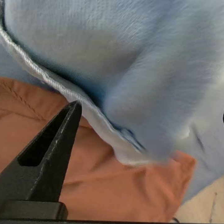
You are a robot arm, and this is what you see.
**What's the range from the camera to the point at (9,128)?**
approximately 12.3 inches

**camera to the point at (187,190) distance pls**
approximately 15.8 inches

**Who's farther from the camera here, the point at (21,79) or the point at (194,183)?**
the point at (194,183)

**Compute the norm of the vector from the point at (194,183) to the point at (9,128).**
approximately 14.2 inches

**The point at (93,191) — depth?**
approximately 12.9 inches

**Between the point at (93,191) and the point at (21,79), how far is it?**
approximately 8.5 inches

